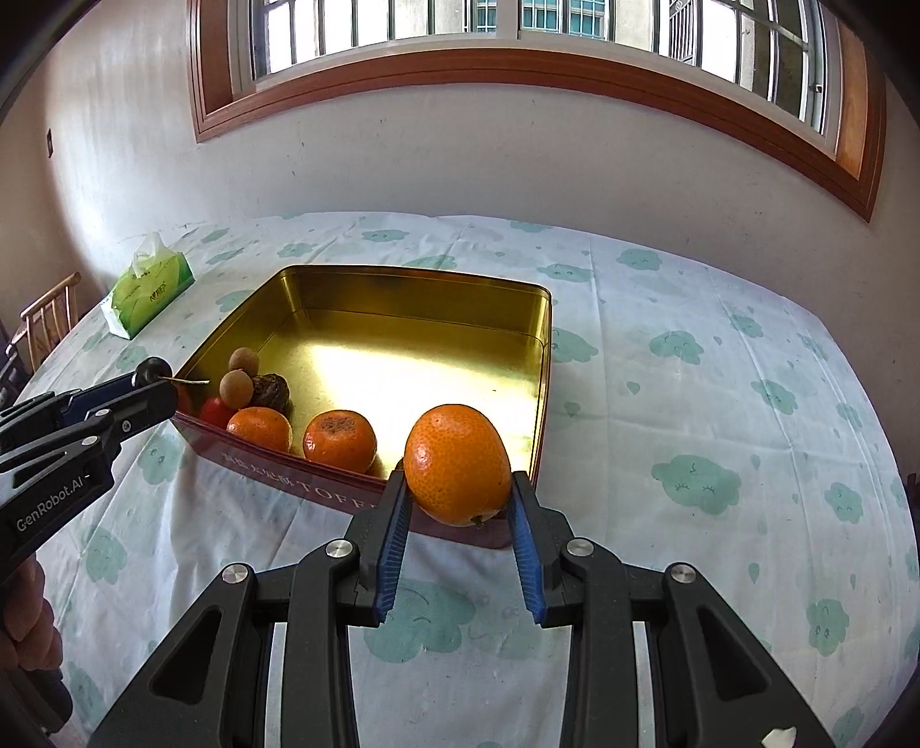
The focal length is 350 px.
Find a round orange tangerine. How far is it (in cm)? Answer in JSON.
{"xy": [457, 464], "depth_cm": 10.1}
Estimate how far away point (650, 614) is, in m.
0.06
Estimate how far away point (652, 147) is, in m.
0.40
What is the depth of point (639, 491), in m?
0.19
